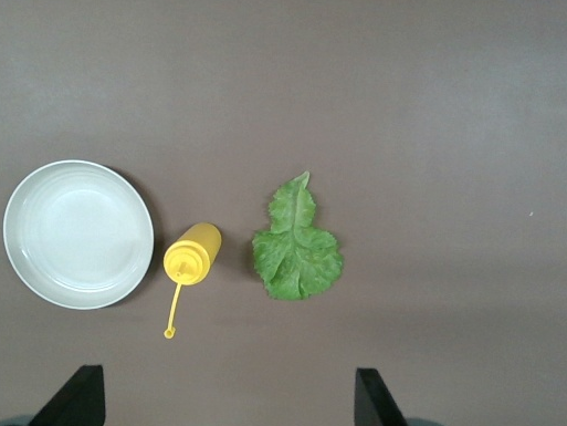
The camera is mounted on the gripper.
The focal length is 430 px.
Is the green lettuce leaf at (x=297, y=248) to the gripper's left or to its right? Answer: Looks like right.
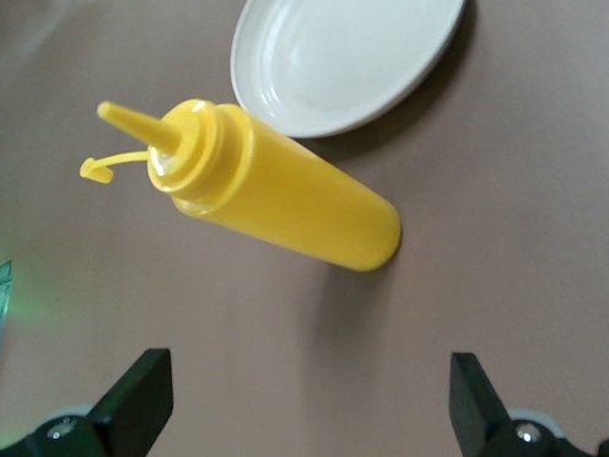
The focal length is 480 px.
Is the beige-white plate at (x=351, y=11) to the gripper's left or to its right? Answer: Looks like right.
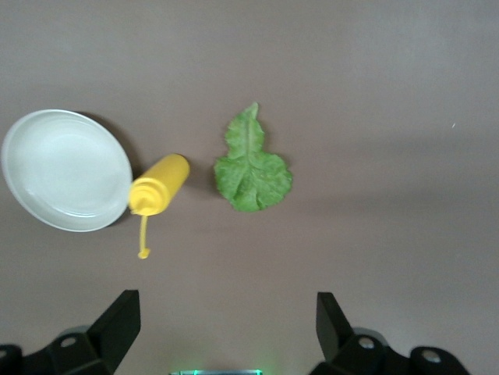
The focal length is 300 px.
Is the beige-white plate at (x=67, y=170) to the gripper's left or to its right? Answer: Looks like left.
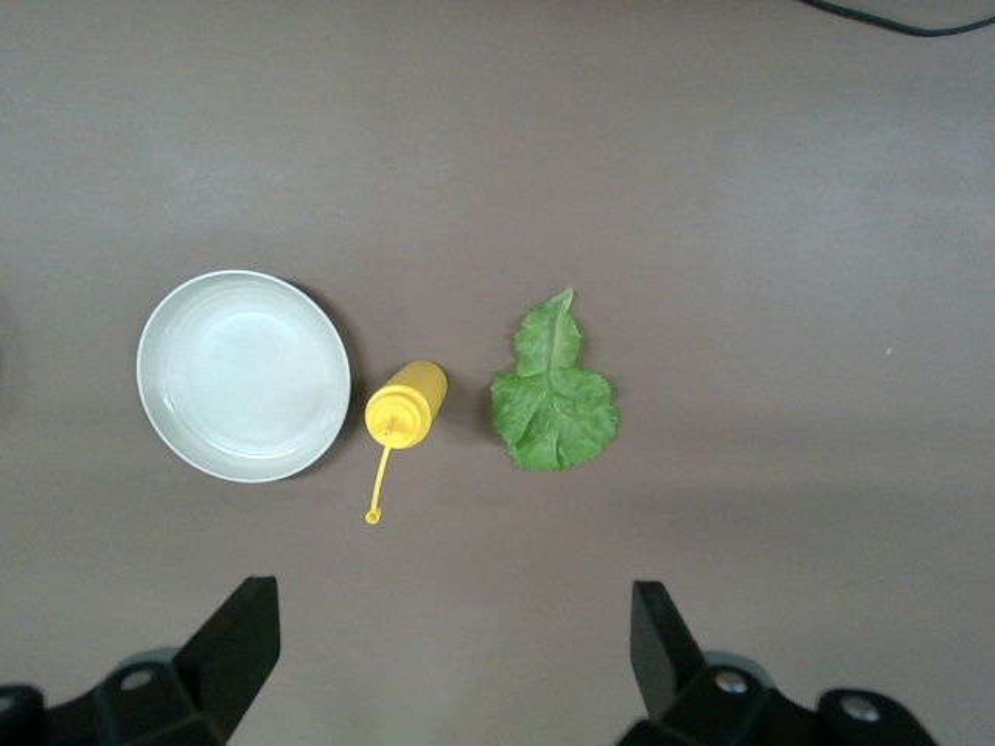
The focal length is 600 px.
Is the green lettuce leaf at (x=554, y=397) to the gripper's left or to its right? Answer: Looks like right.
